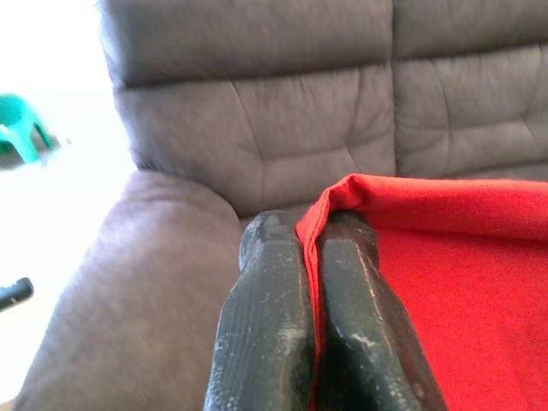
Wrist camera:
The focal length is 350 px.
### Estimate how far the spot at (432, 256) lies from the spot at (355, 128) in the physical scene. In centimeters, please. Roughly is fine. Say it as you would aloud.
Eighty centimetres.

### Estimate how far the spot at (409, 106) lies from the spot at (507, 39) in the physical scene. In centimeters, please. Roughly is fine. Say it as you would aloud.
Thirty centimetres.

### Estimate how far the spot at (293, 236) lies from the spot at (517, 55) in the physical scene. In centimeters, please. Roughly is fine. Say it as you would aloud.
One hundred thirteen centimetres.

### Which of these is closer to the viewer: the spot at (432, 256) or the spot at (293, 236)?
The spot at (293, 236).

